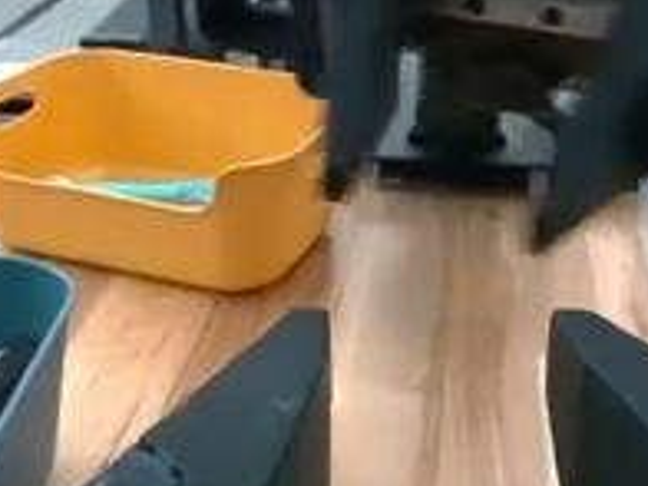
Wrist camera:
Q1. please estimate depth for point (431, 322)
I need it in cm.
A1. 54.3cm

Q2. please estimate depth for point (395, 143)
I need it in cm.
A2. 71.6cm

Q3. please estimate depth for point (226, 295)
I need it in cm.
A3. 56.7cm

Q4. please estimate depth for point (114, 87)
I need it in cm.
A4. 68.8cm

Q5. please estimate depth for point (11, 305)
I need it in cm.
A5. 43.0cm

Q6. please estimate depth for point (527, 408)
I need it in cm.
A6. 47.9cm

